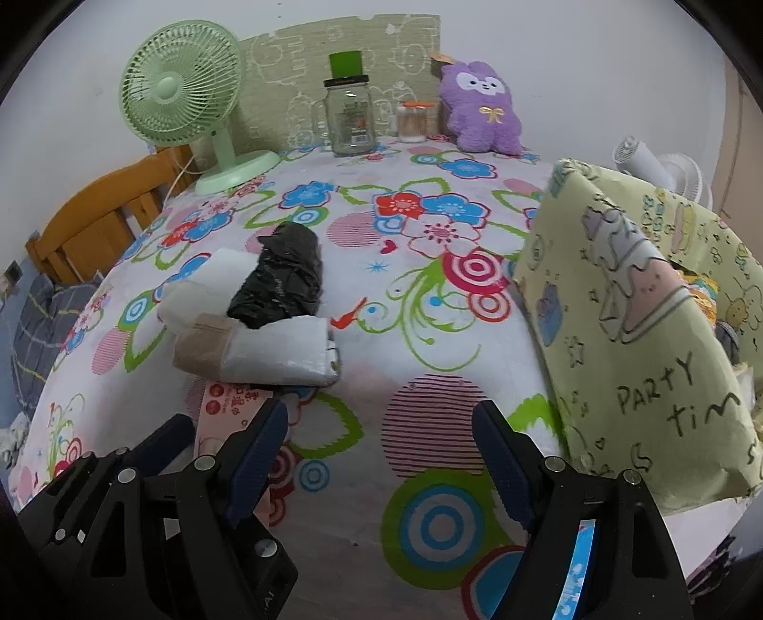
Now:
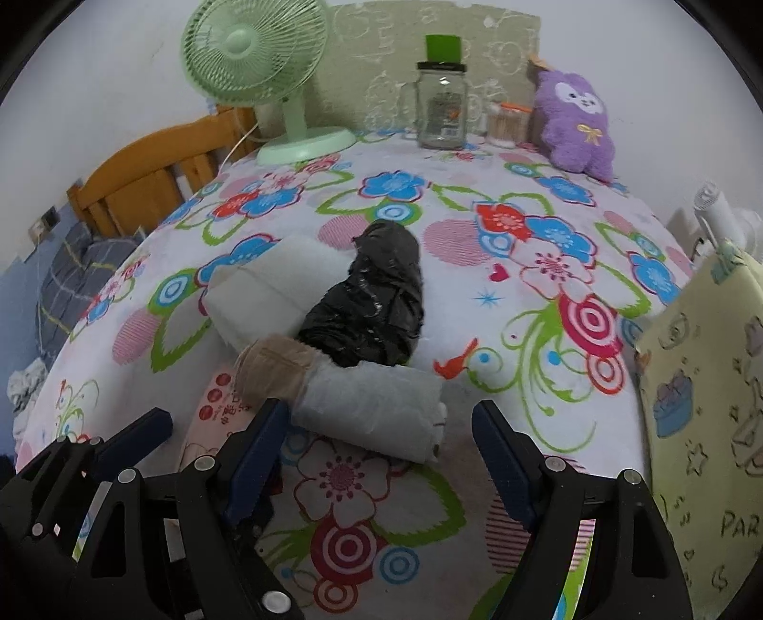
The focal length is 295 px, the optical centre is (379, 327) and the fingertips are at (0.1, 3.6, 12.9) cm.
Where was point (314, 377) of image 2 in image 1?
[235, 336]
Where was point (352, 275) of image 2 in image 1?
[260, 264]
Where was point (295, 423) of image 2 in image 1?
[224, 374]
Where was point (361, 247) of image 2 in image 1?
[263, 243]
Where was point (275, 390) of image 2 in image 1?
[206, 351]
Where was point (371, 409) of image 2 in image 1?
[276, 348]
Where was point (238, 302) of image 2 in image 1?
[183, 304]
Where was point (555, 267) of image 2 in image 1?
[442, 233]
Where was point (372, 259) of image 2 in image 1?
[271, 249]
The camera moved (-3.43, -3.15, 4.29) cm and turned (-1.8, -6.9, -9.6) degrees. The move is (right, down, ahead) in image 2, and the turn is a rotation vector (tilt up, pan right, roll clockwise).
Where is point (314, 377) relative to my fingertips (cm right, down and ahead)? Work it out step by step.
In image 1: (235, 336)
Lens distortion: small
With the camera's turn undone = (235, 336) rotated by (1.8, 6.9, 9.6) degrees = (278, 306)
Shift in y = 306 - 377 = -71 px
Pixels from centre = 306 - 327 = -21 px
Depth = (focal length * move down - pixels from centre * move ahead) / shift = (295 * (-3.15) - (-21) * 4.29) / (-71) = (-929.25 - (-90.09)) / (-71) = -839.16 / (-71) = 11.8 cm
Right of the camera = (x - centre x) * depth / focal length = (314 - 379) * 11.8 / 295 = -2.6 cm
Down from the camera = (y - centre y) * depth / focal length = (377 - 327) * 11.8 / 295 = 2.0 cm
From the fingertips = (right, down, depth) - fingertips = (-2.6, 2.0, 11.8) - (0.1, 3.6, 12.9) = (-2.7, -1.6, -1.1) cm
Between the fingers? maybe
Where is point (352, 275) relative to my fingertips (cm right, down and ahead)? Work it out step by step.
In image 1: (260, 264)
Lens distortion: too large to triangulate
Depth by eye: about 13.7 cm
Right of the camera = (x - centre x) * depth / focal length = (352 - 379) * 13.7 / 295 = -1.3 cm
Down from the camera = (y - centre y) * depth / focal length = (275 - 327) * 13.7 / 295 = -2.4 cm
From the fingertips = (right, down, depth) - fingertips = (-1.3, -2.4, 13.7) - (0.1, 3.6, 12.9) = (-1.4, -6.0, 0.8) cm
Between the fingers? no
